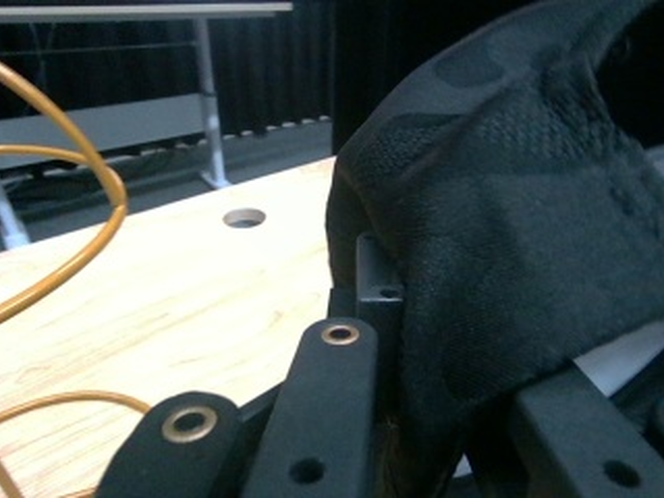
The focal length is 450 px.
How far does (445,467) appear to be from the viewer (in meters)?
0.075

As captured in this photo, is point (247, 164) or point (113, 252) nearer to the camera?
point (113, 252)

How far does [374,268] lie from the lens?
9.1 centimetres

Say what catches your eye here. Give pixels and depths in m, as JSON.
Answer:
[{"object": "fabric", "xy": [532, 237], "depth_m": 0.070}]

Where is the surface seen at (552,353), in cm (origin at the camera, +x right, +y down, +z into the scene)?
(3.2, 1.5, 6.4)

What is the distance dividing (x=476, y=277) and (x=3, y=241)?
189.0cm

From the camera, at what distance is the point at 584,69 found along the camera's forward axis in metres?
0.077

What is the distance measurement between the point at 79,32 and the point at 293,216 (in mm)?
1579

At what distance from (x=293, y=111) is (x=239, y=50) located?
475 mm

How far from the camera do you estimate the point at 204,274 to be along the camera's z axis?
17.56 inches

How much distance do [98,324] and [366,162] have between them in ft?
1.203

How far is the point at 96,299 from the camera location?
0.413m

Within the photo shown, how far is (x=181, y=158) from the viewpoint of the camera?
225.8 centimetres

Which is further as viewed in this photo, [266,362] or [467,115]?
[266,362]

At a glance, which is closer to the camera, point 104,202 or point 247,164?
point 104,202

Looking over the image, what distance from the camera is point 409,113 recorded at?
88mm

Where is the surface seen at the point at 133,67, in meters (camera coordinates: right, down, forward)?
(-0.784, -0.722, 1.831)

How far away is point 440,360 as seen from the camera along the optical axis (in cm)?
7.2
